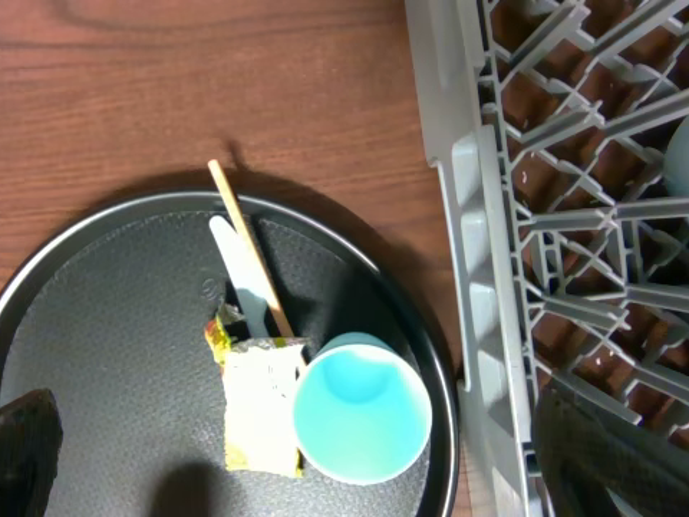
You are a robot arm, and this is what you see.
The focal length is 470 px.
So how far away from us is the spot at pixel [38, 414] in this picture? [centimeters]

about 8.0 cm

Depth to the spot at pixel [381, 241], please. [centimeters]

about 33.8 cm

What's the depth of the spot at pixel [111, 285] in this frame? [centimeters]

about 33.3 cm

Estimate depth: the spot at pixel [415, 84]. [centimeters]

about 33.3 cm

